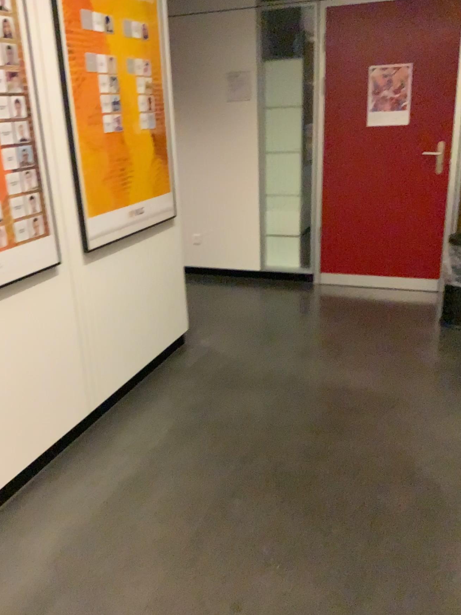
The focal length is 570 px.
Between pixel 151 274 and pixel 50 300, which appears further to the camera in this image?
pixel 151 274

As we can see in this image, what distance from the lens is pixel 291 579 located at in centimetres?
182

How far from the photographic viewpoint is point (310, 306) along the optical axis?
427cm

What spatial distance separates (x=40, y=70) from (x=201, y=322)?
219cm

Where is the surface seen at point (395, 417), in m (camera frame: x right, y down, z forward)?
(0.79, 0.53, 2.74)

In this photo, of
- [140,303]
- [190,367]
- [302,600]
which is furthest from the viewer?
[190,367]

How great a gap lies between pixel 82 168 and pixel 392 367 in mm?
2000

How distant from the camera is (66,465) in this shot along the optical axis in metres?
2.43

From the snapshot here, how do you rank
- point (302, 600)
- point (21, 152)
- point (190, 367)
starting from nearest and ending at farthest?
1. point (302, 600)
2. point (21, 152)
3. point (190, 367)

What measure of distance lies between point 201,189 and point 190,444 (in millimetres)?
2893

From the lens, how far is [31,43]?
213 cm

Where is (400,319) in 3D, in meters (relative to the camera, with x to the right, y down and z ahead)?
(1.18, 0.08, 3.97)

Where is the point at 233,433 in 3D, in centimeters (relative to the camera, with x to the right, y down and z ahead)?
(1, 59, 266)

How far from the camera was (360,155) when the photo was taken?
4402mm

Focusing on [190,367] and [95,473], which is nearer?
[95,473]

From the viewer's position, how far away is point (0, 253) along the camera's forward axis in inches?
80.1

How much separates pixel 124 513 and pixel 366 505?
0.91m

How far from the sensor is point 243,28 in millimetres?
4399

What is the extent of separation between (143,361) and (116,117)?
1310mm

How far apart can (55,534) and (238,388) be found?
1.30 m

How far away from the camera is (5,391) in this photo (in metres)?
2.16

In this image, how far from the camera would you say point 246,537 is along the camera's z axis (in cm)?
201

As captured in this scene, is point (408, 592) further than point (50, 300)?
No
